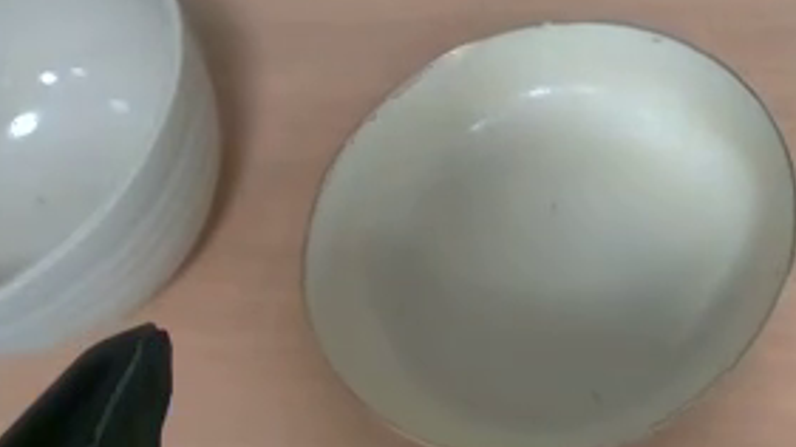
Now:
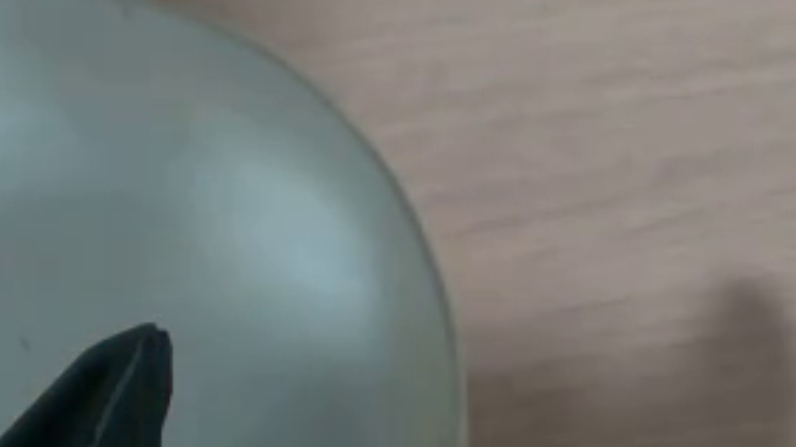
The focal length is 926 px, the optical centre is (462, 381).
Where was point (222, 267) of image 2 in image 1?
[667, 186]
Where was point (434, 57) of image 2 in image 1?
out of view
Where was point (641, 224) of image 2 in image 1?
out of view
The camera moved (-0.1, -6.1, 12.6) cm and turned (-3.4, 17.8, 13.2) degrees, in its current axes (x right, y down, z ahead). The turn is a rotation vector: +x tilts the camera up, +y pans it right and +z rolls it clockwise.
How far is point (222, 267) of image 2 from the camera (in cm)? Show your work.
Same point in image 1: (667, 186)
Lens distortion: small
With the camera's turn undone = (667, 186) rotated by (3.4, -17.8, -13.2) degrees = (323, 122)
Shift in y = 122 - 267 = -145 px
Pixels from centre = 122 - 381 = -259 px
Depth = (focal length * move down - pixels from centre * move ahead) / shift = (926 * (-6.1) - (-259) * 12.6) / (-145) = (-5648.6 - (-3263.4)) / (-145) = -2385.2 / (-145) = 16.4 cm
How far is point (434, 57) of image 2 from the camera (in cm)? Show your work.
Same point in image 1: out of view, so can't triangulate
Estimated depth ~ 17.9 cm
